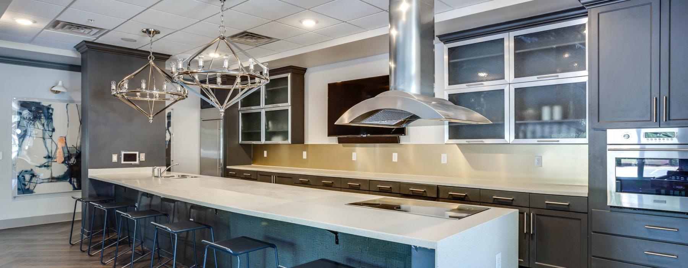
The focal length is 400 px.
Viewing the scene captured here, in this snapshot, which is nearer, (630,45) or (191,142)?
(630,45)

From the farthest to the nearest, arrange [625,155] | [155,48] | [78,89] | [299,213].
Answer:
[78,89]
[155,48]
[625,155]
[299,213]

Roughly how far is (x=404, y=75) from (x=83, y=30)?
385 cm

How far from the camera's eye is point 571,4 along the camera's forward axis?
10.8 feet

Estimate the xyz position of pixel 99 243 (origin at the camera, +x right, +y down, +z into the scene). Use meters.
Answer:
(-2.87, 1.29, 4.69)

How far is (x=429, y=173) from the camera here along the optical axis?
4.63 metres

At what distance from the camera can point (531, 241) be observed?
133 inches

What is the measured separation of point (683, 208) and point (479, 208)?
143 centimetres

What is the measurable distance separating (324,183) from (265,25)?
199 centimetres

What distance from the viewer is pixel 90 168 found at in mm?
5062

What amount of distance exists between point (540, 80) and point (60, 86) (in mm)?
6448

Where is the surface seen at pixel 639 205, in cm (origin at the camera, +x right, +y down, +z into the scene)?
(210, 51, 283)

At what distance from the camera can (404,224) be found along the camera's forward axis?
6.41 ft

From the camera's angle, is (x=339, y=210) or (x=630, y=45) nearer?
(x=339, y=210)

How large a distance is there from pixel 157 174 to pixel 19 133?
2.46 m

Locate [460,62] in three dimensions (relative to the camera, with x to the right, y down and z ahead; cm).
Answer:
(119, -73, 406)

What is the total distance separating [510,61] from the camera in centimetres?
372

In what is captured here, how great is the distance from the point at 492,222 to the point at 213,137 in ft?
18.1

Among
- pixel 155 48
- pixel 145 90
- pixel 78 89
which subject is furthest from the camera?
pixel 78 89

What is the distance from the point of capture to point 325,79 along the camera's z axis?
5777 millimetres

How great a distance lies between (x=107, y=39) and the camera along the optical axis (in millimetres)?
4809

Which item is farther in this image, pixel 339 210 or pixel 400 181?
pixel 400 181

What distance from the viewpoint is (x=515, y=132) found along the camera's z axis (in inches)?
146
